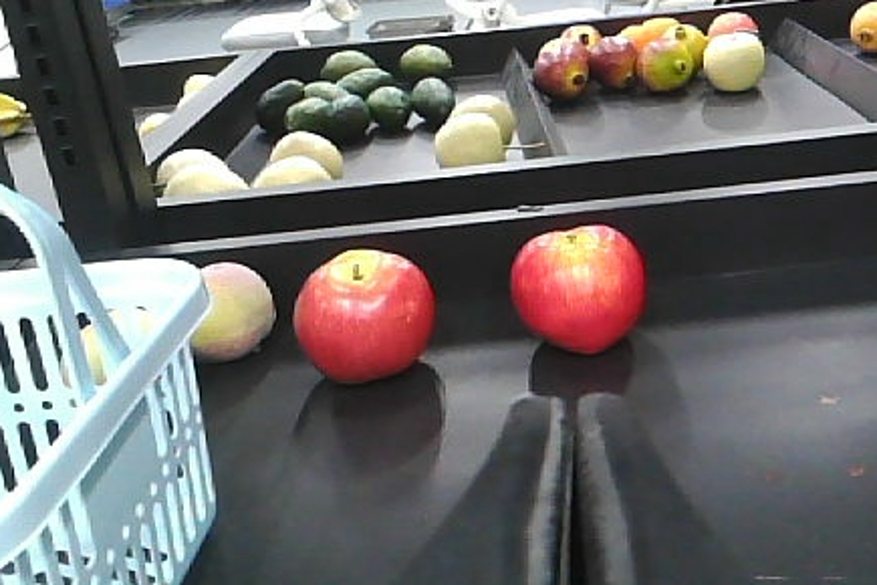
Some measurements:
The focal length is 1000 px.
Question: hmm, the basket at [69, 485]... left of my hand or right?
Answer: left

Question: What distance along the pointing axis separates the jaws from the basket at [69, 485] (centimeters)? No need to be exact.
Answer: 22 centimeters

